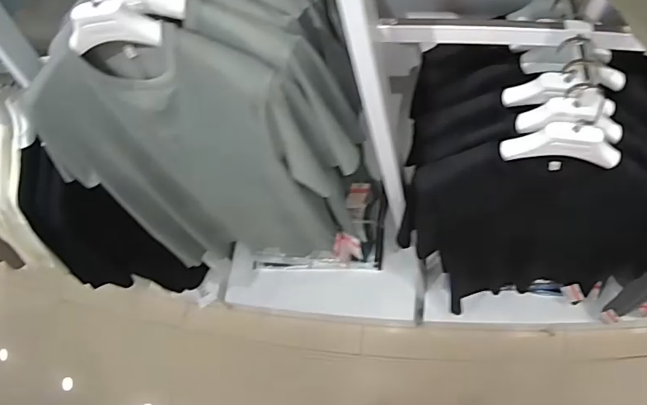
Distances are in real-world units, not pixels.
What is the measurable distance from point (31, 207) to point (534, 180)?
3.348ft

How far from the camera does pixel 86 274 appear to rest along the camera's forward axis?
110.9 centimetres

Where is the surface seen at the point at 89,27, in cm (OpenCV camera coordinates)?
(-30.6, -20.4, 56.7)

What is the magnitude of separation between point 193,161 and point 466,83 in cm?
47.3

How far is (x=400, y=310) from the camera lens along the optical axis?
1411mm

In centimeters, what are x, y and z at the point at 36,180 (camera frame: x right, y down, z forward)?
(-62.4, -2.6, 96.8)

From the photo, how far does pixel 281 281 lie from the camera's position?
1542mm

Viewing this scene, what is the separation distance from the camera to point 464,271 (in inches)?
42.56

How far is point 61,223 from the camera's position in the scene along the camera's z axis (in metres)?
0.972

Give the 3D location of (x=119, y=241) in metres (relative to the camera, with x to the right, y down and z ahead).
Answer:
(-0.446, 0.093, 1.037)

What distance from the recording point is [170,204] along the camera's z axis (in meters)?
0.987

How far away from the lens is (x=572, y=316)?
3.971ft

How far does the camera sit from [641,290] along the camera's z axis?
0.917m

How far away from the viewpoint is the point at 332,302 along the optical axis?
1480 mm
